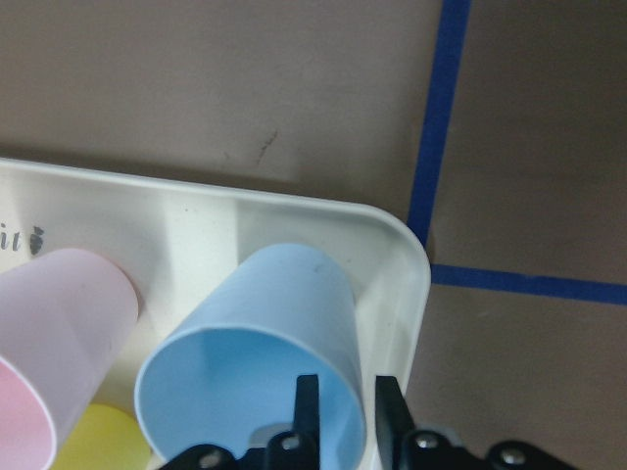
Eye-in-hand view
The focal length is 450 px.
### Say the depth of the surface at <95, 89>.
0.195 m

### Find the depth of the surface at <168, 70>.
0.188 m

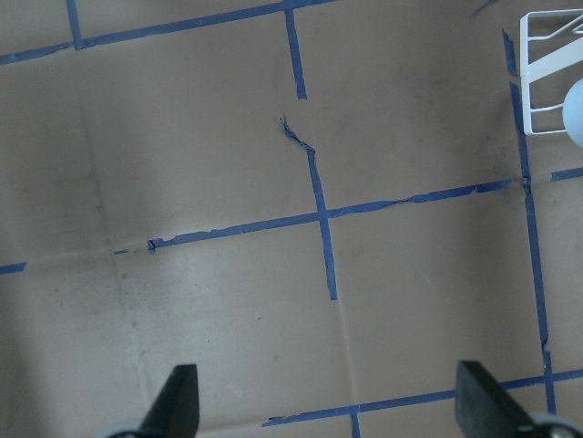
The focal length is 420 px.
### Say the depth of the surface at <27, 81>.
0.479 m

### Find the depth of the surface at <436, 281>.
0.494 m

